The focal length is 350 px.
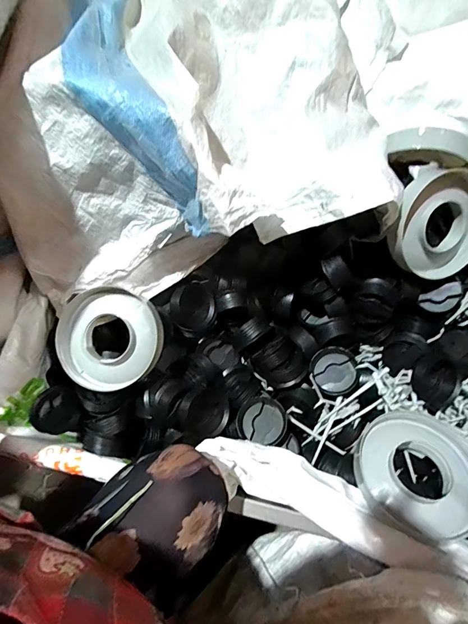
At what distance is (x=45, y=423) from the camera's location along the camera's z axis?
57.9 centimetres

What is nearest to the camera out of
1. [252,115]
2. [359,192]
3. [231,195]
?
[231,195]

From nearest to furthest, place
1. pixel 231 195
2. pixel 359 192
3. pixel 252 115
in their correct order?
pixel 231 195 → pixel 359 192 → pixel 252 115

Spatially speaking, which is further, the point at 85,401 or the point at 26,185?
the point at 85,401

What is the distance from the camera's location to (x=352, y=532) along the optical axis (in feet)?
1.410

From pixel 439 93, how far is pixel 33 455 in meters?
0.907

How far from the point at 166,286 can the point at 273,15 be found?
436mm

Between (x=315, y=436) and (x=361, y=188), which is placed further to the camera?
(x=315, y=436)

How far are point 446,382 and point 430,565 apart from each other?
0.840 ft

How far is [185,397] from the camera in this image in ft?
1.735

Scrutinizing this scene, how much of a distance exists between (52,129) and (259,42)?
32.9cm

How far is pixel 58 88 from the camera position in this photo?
1.340 ft

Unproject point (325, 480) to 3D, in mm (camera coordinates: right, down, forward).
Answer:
(121, 222, 462)

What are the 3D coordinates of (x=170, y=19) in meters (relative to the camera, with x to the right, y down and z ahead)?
(-0.084, -0.388, 0.464)

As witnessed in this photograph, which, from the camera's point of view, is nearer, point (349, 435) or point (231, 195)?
point (231, 195)

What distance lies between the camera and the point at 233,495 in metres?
0.489

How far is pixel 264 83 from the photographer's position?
0.531 m

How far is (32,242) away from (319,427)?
530 mm

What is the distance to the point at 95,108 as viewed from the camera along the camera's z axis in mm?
406

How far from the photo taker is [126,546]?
0.365m

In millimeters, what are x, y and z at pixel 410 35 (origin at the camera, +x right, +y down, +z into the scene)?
(355, -556, 704)

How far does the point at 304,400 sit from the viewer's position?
59.0 centimetres

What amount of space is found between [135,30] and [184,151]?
0.978 feet
